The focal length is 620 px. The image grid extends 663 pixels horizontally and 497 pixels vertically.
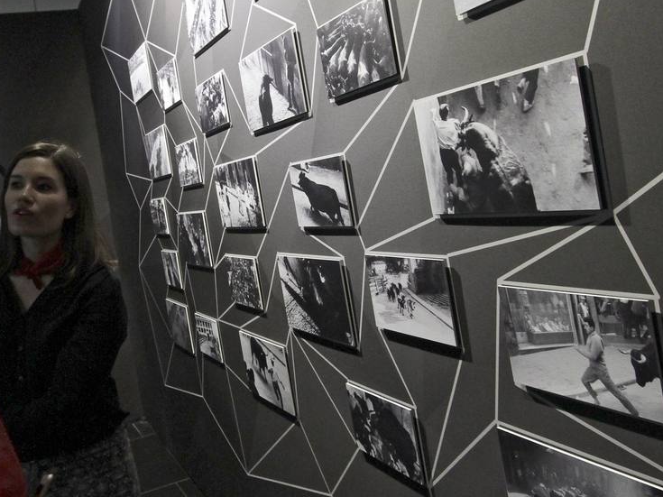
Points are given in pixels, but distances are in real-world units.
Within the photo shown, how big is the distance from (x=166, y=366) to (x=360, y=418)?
2.29 metres

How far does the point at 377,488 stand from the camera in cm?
167

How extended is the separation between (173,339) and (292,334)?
1.63 metres

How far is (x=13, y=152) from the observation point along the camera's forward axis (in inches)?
169

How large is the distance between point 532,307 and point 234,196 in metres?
1.29

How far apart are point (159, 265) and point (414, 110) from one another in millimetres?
2495

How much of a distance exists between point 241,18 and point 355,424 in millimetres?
1277

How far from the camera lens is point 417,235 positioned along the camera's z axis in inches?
52.8

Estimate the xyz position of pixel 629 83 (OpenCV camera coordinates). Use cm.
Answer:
(39, -22, 90)

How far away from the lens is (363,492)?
1.74 meters

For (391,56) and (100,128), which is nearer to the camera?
(391,56)

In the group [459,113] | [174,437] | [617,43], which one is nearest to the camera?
[617,43]

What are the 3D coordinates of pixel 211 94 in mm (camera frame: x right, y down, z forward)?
(-442, -561, 2221)

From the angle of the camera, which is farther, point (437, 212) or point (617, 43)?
point (437, 212)

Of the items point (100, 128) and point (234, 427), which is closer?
point (234, 427)

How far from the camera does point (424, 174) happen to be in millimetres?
1283

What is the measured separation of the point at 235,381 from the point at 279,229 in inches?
36.4

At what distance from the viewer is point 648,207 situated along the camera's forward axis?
91 centimetres

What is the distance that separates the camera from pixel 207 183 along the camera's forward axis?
2453 millimetres

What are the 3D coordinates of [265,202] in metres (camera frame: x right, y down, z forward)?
(-0.22, -0.15, 1.96)

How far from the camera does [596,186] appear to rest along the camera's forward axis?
95 cm

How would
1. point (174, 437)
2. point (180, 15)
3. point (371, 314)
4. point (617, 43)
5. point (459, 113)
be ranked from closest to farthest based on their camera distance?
point (617, 43) → point (459, 113) → point (371, 314) → point (180, 15) → point (174, 437)

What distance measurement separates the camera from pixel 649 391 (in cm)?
93
